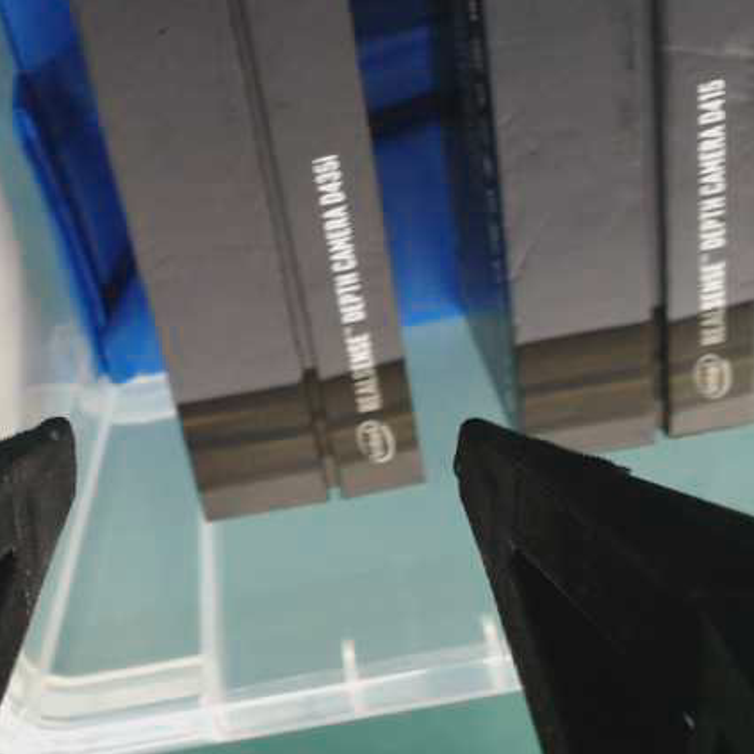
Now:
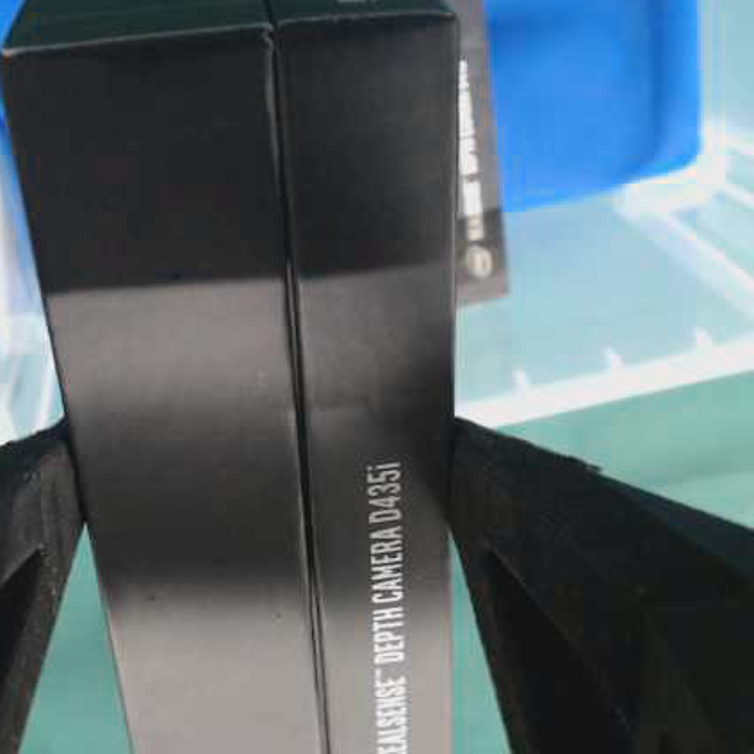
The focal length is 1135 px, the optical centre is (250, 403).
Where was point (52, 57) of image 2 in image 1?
out of view
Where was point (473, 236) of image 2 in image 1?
[700, 337]
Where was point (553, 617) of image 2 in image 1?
on the gripper
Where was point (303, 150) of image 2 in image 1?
out of view
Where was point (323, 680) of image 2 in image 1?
out of view
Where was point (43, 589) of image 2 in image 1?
on the gripper
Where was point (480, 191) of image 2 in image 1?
[717, 274]
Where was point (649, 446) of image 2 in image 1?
out of view
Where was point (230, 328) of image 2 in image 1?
out of view
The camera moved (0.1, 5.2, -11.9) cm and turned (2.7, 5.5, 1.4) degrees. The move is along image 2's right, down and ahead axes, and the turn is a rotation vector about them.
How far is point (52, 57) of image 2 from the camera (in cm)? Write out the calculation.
Match in image 1: out of view, so can't triangulate
Depth by eye ≈ 12.3 cm
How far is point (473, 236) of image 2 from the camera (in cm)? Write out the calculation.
Match in image 1: (700, 337)
Lens distortion: small
Without the rotation = (700, 337) rotated by (-2.7, -5.5, -1.4) degrees = (576, 383)
Parallax in y = 383 - 236 = 147 px
Pixels from centre = 383 - 403 = -20 px
Depth = (focal length · move down - pixels from centre · move ahead) / parallax = (1135 · 5.2 - (-20) · (-11.9)) / 147 = (5902 - 238) / 147 = 5664 / 147 = 38.5 cm
